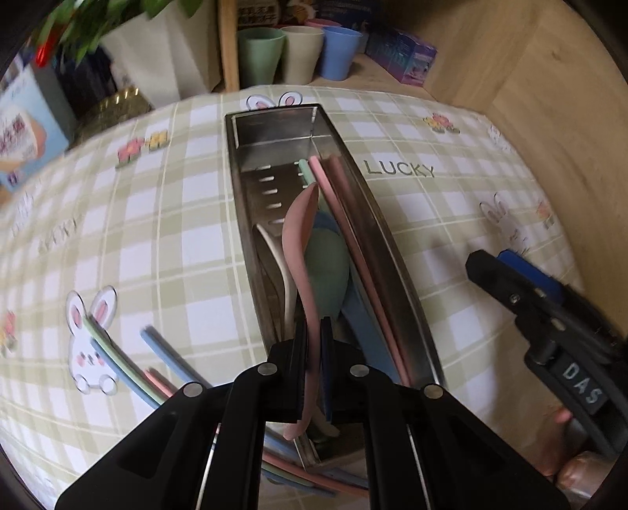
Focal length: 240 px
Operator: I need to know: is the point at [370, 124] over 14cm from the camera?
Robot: yep
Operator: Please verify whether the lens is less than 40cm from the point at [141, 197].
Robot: yep
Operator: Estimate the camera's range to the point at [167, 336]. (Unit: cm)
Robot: Close to 14.8cm.
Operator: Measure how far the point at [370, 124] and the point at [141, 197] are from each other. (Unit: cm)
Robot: My estimate is 28.0cm.
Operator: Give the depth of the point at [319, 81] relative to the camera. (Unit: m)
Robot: I'd estimate 0.349m.
